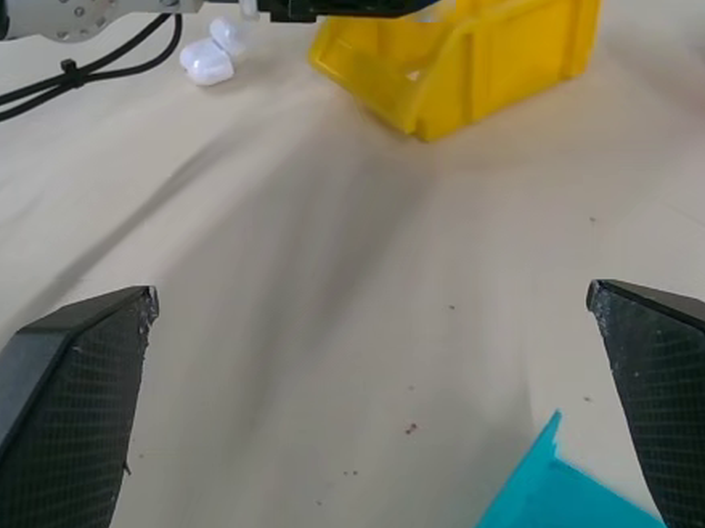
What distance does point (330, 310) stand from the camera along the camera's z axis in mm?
307

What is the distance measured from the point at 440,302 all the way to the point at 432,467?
8.6 centimetres

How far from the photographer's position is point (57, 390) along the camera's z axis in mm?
67

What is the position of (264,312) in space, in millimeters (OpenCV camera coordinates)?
(-43, 23, 311)

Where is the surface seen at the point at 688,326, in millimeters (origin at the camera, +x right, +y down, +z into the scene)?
(41, 8, 77)

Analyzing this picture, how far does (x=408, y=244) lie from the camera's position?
336mm

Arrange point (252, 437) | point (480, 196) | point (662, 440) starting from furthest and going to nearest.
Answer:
point (480, 196) → point (252, 437) → point (662, 440)

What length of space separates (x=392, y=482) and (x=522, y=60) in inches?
11.27

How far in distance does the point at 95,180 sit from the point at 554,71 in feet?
1.040

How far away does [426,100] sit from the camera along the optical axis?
378 mm

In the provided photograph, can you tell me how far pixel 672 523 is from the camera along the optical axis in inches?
3.17

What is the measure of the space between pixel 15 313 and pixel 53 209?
0.086 m

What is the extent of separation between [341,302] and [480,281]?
0.230ft

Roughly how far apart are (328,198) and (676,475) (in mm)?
302

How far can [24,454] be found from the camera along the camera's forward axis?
6.1cm

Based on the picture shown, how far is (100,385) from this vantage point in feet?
0.259

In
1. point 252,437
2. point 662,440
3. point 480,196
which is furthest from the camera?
point 480,196

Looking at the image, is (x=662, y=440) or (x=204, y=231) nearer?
(x=662, y=440)

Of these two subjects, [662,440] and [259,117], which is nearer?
[662,440]

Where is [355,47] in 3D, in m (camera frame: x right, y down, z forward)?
(0.002, -0.145, 0.418)

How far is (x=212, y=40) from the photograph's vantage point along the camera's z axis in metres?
0.481

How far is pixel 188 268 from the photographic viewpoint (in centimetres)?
33.7
